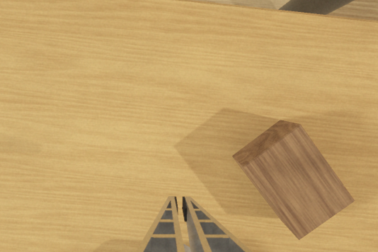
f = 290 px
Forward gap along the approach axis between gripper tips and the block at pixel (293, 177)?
About 38 millimeters along the axis.

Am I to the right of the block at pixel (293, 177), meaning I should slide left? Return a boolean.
False

